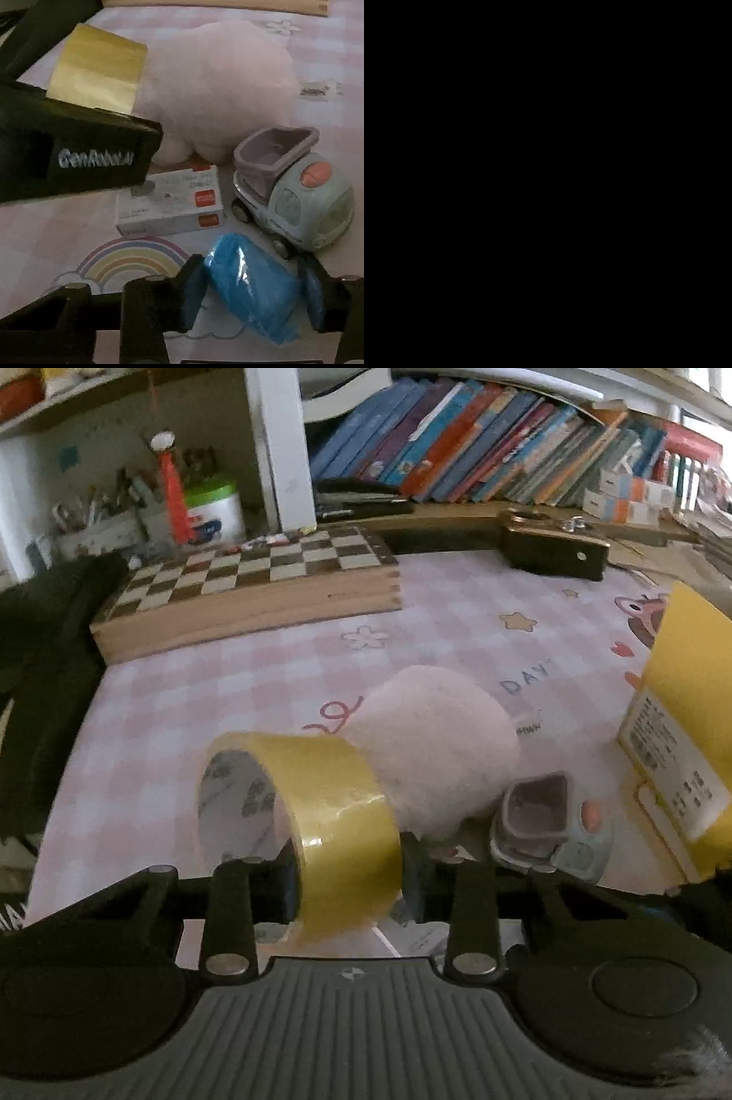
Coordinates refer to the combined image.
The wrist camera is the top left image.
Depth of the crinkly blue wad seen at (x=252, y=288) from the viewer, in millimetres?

123 millimetres

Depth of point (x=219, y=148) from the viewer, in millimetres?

193 millimetres

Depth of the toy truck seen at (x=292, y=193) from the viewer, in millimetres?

147 millimetres

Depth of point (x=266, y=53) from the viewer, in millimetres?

175 millimetres

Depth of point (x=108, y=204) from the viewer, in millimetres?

211 millimetres

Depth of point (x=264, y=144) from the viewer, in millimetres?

172 millimetres

